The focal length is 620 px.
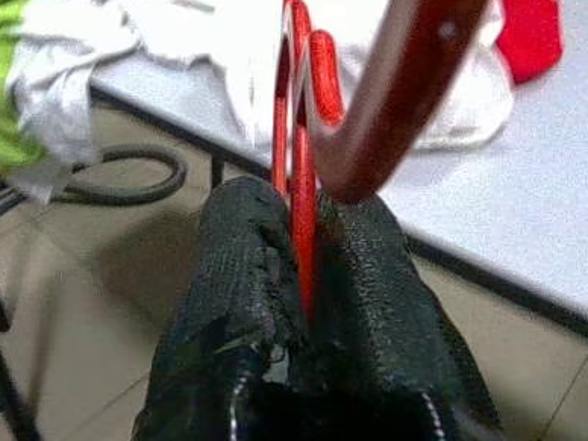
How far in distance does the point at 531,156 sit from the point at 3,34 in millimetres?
371

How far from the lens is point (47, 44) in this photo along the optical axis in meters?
0.42

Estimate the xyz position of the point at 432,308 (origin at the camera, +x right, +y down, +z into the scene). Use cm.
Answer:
(1.4, 0.9, 6.6)

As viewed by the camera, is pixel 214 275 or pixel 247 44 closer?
pixel 214 275

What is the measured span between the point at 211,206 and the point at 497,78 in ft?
1.01

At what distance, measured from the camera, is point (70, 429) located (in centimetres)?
95.8

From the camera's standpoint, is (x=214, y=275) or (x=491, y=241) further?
(x=491, y=241)

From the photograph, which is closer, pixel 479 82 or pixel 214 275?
pixel 214 275

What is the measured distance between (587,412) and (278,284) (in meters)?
1.06

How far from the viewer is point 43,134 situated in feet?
1.39

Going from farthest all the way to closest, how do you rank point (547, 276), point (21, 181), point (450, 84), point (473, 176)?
point (21, 181) > point (473, 176) > point (547, 276) > point (450, 84)

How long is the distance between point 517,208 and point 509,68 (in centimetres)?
12.6

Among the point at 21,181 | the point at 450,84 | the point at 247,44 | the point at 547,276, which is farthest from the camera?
the point at 21,181

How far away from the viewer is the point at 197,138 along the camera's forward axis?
36.8 cm

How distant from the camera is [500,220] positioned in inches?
11.87

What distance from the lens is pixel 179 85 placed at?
1.316ft

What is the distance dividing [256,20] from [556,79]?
209 millimetres

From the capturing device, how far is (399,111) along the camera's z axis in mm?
55

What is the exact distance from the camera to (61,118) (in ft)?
1.36

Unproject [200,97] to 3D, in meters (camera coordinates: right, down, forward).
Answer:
(-0.060, -0.079, 0.385)

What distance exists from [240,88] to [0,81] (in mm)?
194

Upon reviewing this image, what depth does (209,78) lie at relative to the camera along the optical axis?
0.40m

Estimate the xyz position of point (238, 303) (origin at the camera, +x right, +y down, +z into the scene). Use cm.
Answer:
(-0.6, 0.8, 6.2)
